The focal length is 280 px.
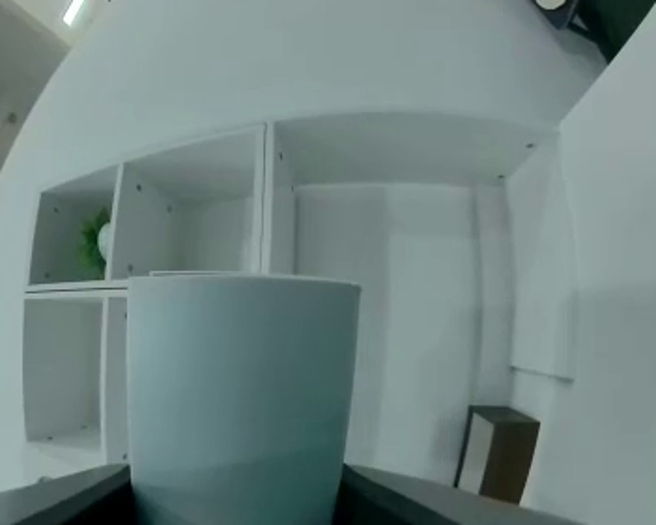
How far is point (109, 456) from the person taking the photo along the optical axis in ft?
1.132

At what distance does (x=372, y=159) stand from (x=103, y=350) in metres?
0.664

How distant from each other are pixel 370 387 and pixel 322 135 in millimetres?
518

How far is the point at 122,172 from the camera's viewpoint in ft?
1.571

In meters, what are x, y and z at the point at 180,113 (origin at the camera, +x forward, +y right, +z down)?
(0.818, -0.439, -0.514)

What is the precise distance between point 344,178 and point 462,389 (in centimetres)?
53.5

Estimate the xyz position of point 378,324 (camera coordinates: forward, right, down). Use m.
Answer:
(0.635, 0.114, 0.132)

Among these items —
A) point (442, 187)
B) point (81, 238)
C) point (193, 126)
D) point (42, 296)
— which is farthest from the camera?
point (193, 126)

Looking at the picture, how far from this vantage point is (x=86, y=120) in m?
0.867

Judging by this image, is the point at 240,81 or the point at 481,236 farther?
the point at 240,81

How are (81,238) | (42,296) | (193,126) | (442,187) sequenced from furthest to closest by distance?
(193,126), (442,187), (81,238), (42,296)

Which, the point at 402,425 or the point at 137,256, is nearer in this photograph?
the point at 137,256

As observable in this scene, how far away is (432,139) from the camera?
1.811ft

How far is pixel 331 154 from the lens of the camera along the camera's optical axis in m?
0.592

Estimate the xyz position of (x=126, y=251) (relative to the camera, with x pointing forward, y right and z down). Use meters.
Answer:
(0.476, -0.395, -0.040)

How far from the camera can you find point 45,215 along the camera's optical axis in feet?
1.638

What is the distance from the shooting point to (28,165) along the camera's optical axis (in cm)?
85.9

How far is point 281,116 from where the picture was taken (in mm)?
480

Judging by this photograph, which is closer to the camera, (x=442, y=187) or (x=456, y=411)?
(x=456, y=411)

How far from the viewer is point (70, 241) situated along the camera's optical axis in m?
0.564

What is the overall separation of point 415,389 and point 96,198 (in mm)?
910

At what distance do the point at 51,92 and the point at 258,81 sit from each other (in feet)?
4.084

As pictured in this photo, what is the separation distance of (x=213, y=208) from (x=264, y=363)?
2.381 ft
